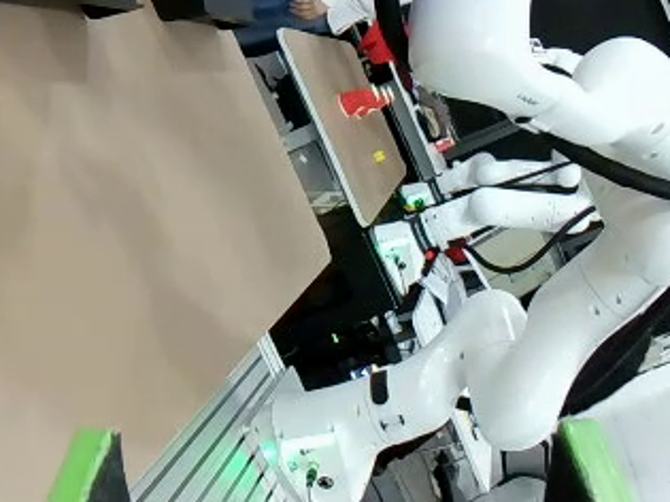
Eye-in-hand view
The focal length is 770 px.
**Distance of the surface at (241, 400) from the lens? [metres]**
1.042

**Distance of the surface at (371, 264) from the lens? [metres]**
2.115

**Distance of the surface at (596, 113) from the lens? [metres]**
0.627

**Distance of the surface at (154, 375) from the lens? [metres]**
0.622

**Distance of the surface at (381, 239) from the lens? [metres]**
2.175

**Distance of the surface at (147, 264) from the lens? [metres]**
0.686

